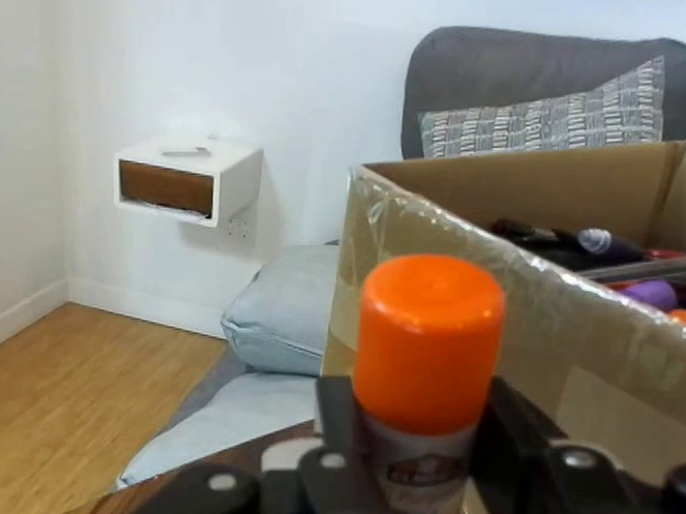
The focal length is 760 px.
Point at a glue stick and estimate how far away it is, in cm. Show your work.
Pixel: (433, 300)
Edges: (357, 400), (479, 417)
Apparent span = sqrt((479 - 357)^2 + (417 - 400)^2) = 123 px
Physical span: about 2.4 cm
Distance = focal length * physical span / apparent span = 760 * 2.4 / 123 = 14.8 cm
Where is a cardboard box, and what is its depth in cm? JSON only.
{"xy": [654, 390], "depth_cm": 20.4}
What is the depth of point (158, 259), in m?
2.618
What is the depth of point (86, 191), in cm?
257.7
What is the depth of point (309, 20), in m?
2.087
